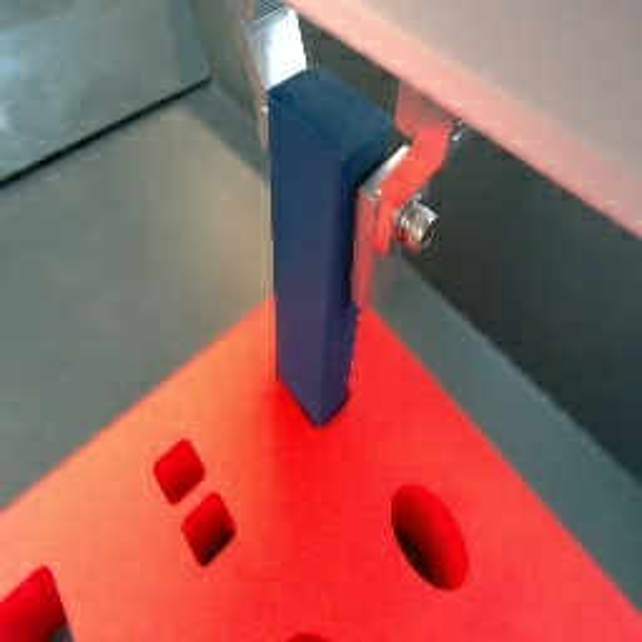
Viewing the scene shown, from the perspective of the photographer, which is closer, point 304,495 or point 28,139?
point 304,495

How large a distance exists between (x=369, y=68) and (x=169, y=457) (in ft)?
0.79

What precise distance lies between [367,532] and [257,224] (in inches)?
8.18

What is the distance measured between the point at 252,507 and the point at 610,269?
0.714 ft

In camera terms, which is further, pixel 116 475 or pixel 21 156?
pixel 21 156

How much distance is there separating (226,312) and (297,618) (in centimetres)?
16.4

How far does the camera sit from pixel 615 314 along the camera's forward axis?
0.22 m

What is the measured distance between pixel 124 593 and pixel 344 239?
139 millimetres

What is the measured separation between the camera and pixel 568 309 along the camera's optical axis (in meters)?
0.24

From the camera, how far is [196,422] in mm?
194

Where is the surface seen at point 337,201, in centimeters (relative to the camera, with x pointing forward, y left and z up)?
(11.8, -0.7, 2.7)

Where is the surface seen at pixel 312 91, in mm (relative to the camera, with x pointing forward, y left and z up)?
(123, 1, 54)

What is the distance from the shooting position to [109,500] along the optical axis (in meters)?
0.18

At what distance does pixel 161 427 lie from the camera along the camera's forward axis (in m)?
0.19

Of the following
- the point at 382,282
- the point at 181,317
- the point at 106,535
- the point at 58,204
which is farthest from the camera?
the point at 58,204

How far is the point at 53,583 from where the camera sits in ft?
0.54

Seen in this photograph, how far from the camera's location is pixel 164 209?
323mm

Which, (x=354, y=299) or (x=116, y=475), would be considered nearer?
(x=354, y=299)

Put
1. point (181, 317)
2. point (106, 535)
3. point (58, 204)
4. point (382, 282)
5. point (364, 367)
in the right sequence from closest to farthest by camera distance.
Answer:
point (382, 282)
point (106, 535)
point (364, 367)
point (181, 317)
point (58, 204)

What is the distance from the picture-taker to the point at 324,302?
0.472 feet

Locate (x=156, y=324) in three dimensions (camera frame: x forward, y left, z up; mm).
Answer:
(270, 109, -2)

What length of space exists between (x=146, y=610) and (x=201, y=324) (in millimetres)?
145

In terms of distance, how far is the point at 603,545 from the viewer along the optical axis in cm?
21.9
